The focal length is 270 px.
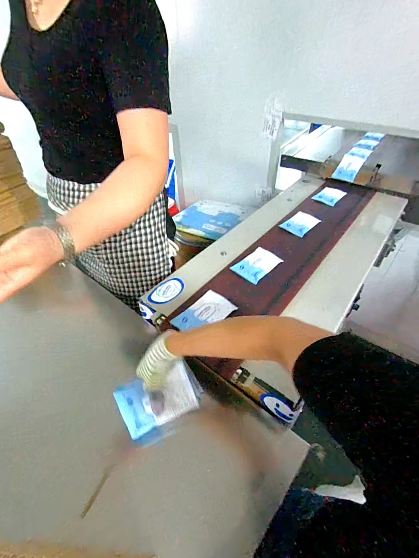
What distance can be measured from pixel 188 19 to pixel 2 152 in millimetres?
1346

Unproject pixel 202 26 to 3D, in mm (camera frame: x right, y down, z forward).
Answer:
(-40, -1439, 1545)

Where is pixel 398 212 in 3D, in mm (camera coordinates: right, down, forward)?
(960, -340, 1383)

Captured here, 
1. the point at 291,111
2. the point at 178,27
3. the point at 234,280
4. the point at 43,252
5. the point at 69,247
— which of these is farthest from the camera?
the point at 178,27

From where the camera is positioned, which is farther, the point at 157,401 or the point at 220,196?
the point at 220,196

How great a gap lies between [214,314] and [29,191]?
1086 millimetres

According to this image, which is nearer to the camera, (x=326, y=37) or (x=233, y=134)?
(x=326, y=37)

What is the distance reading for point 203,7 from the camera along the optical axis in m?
1.501

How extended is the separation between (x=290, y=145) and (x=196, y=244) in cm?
74.1

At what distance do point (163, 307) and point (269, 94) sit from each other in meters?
1.328

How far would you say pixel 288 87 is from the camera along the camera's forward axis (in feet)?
4.302

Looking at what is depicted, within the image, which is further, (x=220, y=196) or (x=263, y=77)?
(x=220, y=196)

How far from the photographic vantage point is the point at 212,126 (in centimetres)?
172.9

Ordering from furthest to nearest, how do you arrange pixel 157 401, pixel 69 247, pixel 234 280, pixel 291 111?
pixel 291 111
pixel 234 280
pixel 157 401
pixel 69 247

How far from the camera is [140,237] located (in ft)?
2.394

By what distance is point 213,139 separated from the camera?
1.770m

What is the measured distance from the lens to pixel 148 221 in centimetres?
72.6

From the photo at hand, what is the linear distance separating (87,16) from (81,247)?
1.449 feet

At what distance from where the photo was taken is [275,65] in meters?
1.346

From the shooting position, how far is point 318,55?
3.888 ft

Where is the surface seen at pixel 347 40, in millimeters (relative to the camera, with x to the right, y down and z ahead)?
(542, -936, 1067)

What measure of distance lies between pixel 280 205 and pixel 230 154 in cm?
78.3

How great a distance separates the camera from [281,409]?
0.527m
